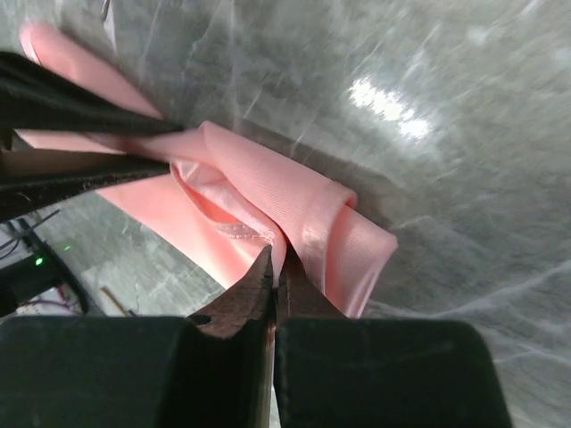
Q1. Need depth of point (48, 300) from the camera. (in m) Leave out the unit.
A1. 0.559

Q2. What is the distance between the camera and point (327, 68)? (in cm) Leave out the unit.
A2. 10.6

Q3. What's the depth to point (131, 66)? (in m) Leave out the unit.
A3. 0.175

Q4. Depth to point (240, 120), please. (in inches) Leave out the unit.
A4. 5.5

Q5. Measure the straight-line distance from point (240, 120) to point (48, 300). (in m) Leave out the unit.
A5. 0.588

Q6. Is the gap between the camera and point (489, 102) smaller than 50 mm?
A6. No.

